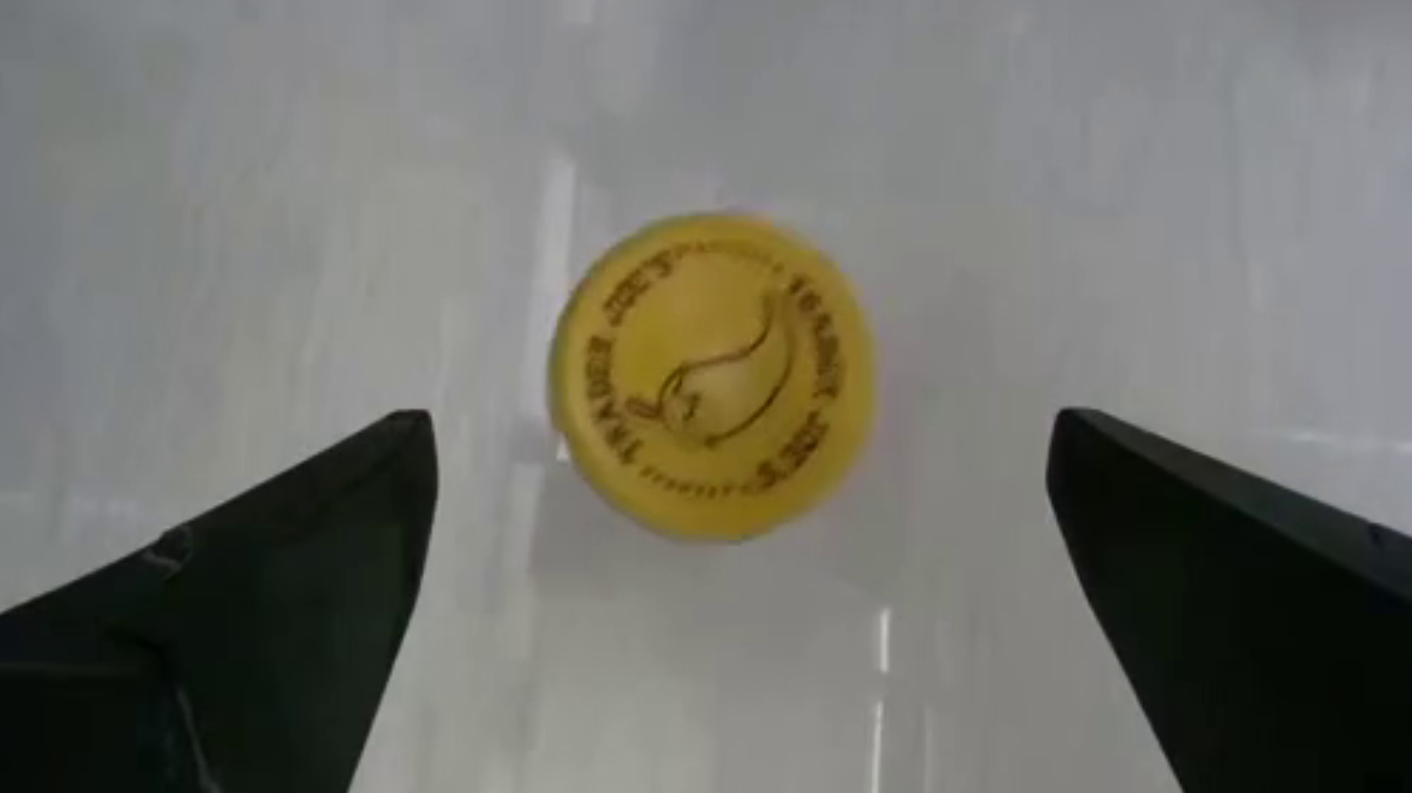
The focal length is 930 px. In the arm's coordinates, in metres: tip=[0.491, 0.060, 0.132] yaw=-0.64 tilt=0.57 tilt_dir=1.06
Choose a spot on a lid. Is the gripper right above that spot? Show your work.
Lid: pixel (708, 376)
Spot straight below the gripper: (765, 464)
Gap right in the picture ≈ -0.008 m
Gap up in the picture ≈ 0.013 m
Picture right, in the arm's axes = (cos(yaw), sin(yaw)) = (cos(-0.64), sin(-0.64)) = (0.802, -0.597)
Picture up, in the arm's axes = (-sin(yaw), cos(yaw)) = (0.597, 0.802)
Move = gap right × picture right + gap up × picture up = -0.008 × (0.802, -0.597) + 0.013 × (0.597, 0.802) = (0.001, 0.015) m
Goal = tip + move = (0.491, 0.060) + (0.001, 0.015) = (0.492, 0.075) m
Length of the move = √(0.001² + 0.015²) = 0.015 m
Lined up (within 0.02 m)? 0.015 < 0.02, so yes
